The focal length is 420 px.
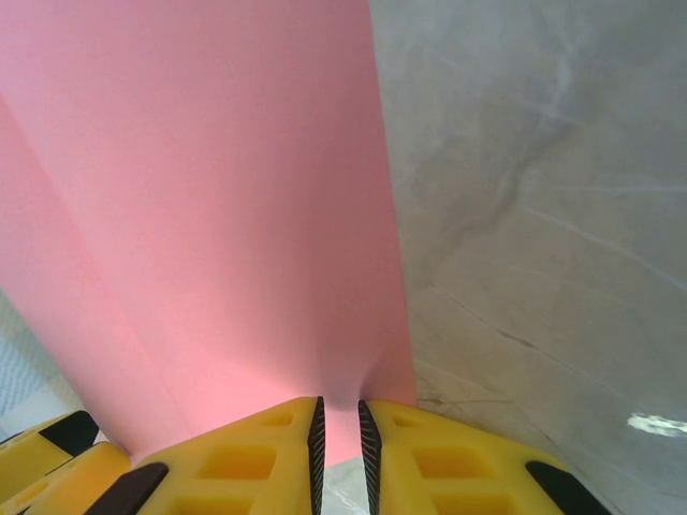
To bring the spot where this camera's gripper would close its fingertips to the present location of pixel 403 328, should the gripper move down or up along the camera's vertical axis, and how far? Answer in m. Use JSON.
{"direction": "up", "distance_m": 0.023}

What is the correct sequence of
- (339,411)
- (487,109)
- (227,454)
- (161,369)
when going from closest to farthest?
1. (487,109)
2. (227,454)
3. (339,411)
4. (161,369)

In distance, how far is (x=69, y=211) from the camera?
0.370 feet

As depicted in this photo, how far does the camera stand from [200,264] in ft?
0.309

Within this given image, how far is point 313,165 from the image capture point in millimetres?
64

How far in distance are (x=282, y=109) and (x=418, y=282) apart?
33 mm

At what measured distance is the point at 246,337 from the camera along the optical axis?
100 millimetres

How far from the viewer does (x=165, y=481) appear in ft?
0.195

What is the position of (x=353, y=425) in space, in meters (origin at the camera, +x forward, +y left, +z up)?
(0.098, -0.004, -0.039)

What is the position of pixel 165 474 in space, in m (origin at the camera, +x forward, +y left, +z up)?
(0.061, 0.025, -0.031)

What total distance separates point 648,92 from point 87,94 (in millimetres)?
91

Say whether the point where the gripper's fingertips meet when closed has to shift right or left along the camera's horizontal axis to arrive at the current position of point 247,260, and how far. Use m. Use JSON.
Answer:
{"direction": "left", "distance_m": 0.020}

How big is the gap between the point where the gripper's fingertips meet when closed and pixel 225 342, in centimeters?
3.6

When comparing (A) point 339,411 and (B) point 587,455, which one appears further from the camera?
(A) point 339,411

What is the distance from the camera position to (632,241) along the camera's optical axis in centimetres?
4.7

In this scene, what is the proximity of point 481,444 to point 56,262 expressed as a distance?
0.137 metres

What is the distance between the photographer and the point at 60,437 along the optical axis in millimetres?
218

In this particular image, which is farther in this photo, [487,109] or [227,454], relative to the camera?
[227,454]

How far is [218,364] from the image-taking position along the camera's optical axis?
0.115m

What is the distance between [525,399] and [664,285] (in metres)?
0.029

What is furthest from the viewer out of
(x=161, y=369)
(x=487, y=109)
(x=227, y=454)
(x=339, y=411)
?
(x=161, y=369)

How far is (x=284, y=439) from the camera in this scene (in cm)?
7.0

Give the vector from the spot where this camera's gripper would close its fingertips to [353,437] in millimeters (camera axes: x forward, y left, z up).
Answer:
(7, -2, -7)

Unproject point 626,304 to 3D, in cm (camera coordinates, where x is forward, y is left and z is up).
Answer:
(5.1, -3.5, -0.6)

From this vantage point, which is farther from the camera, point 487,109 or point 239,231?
point 239,231

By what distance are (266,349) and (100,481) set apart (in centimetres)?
11.4
